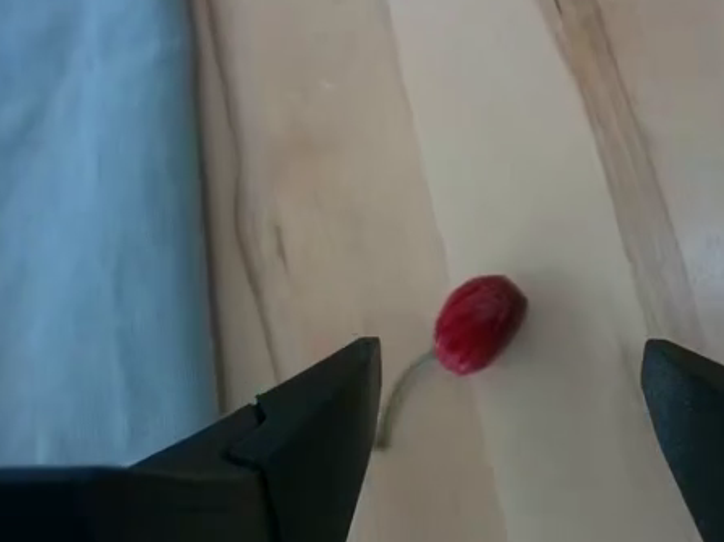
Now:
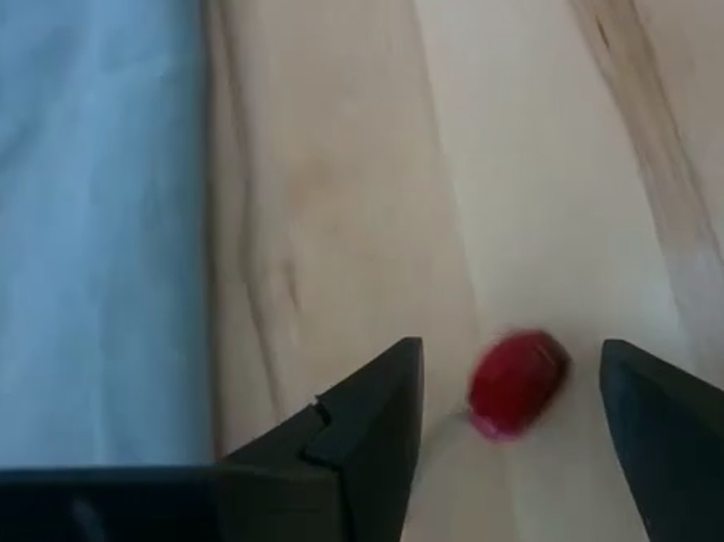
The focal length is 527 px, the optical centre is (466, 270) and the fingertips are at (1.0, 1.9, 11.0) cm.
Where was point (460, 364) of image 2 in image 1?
[432, 309]
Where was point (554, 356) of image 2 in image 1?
[512, 297]
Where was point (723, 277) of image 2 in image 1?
[667, 225]
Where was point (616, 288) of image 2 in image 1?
[570, 238]
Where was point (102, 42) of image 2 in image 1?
[95, 34]
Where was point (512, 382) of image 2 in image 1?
[476, 321]
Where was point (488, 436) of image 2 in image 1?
[455, 371]
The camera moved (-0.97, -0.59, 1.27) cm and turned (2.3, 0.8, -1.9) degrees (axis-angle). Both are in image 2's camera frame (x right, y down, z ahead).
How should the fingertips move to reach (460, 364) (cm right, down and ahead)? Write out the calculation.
Same point in image 1: (432, 309)
Lens distortion: small
With the camera's turn undone = (432, 309) rotated by (-2.3, -0.8, 1.9) degrees = (423, 329)
Shift in x = 423 - 460 = -37 px
Pixels from centre = 423 - 466 = -43 px
Depth = (focal length * move right - pixels from centre * move ahead) / shift = (527 * (-0.97) - (-43) * 1.27) / (-37) = (-511.19 - (-54.61)) / (-37) = -456.58 / (-37) = 12.3 cm
Right of the camera = (x - centre x) * depth / focal length = (460 - 466) * 12.3 / 527 = -0.1 cm
Down from the camera = (y - centre y) * depth / focal length = (364 - 270) * 12.3 / 527 = 2.2 cm
From the fingertips = (right, down, depth) - fingertips = (-0.1, 2.2, 12.3) - (1.0, 1.9, 11.0) = (-1.1, 0.3, 1.3) cm
Would the fingertips close on that exact spot? maybe
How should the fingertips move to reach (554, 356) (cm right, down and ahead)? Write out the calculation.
Same point in image 1: (512, 297)
Lens distortion: small
With the camera's turn undone = (512, 297) rotated by (-2.3, -0.8, 1.9) degrees = (503, 320)
Shift in x = 503 - 554 = -51 px
Pixels from centre = 503 - 466 = 37 px
Depth = (focal length * move right - pixels from centre * move ahead) / shift = (527 * (-0.97) - 37 * 1.27) / (-51) = (-511.19 - 46.99) / (-51) = -558.18 / (-51) = 10.9 cm
Right of the camera = (x - centre x) * depth / focal length = (554 - 466) * 10.9 / 527 = 1.8 cm
Down from the camera = (y - centre y) * depth / focal length = (356 - 270) * 10.9 / 527 = 1.8 cm
From the fingertips = (right, down, depth) - fingertips = (1.8, 1.8, 10.9) - (1.0, 1.9, 11.0) = (0.8, -0.1, -0.1) cm
Would the fingertips close on that exact spot? yes
